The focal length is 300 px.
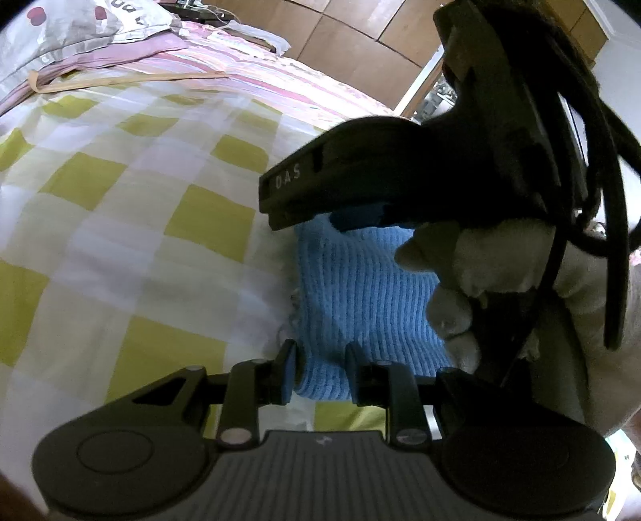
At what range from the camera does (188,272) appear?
0.17m

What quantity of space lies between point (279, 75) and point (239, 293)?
0.70m

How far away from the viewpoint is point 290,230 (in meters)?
0.23

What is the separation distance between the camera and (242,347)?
15.8 cm

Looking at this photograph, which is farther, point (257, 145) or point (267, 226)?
point (257, 145)

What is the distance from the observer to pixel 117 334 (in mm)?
125

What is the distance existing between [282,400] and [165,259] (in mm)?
115

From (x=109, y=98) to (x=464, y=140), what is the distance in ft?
1.26

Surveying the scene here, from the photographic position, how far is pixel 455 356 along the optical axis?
115 millimetres

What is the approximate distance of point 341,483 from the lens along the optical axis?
46 mm

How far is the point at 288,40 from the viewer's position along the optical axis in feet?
5.23

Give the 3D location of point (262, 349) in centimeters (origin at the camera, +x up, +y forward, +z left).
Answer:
(-4.1, 16.4, 3.4)

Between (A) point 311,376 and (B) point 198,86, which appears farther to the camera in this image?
(B) point 198,86

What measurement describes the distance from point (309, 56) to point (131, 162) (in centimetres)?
211.3

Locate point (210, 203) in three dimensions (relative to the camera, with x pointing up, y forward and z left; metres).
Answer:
(0.056, 0.207, 0.085)

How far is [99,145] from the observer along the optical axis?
0.18 m

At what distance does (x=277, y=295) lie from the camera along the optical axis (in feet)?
0.62

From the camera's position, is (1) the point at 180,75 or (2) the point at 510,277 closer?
(2) the point at 510,277

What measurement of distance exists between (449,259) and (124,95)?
1.309ft

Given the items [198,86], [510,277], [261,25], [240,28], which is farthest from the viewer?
[261,25]

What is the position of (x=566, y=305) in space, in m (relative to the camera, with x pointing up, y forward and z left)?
(-0.009, 0.076, -0.083)

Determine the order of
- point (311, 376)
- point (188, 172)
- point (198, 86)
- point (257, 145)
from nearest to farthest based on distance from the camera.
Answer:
point (311, 376), point (188, 172), point (257, 145), point (198, 86)

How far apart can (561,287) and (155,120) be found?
35.0 centimetres
